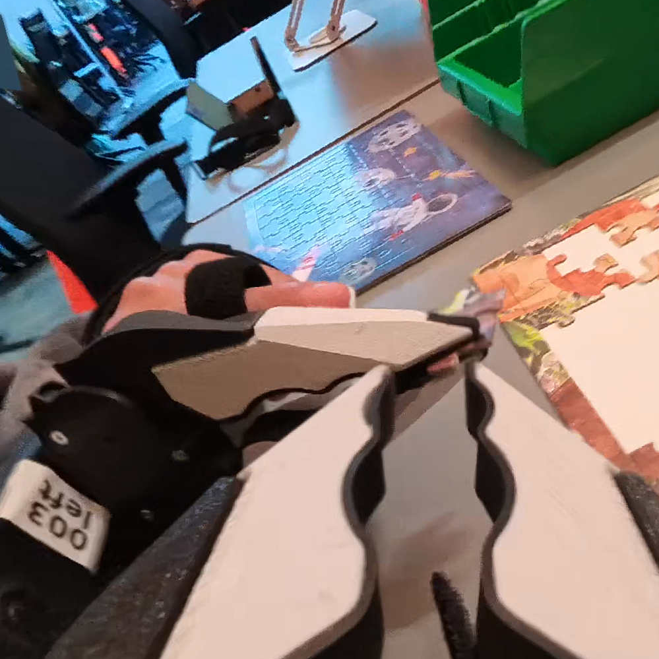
The spot at (220, 618) is at a depth of three inches.
The spot at (595, 522) is at a depth of three inches.
The spot at (91, 165) is at a depth of fifty-five inches.
The spot at (44, 297) is at a depth of one hundred thirty-eight inches.
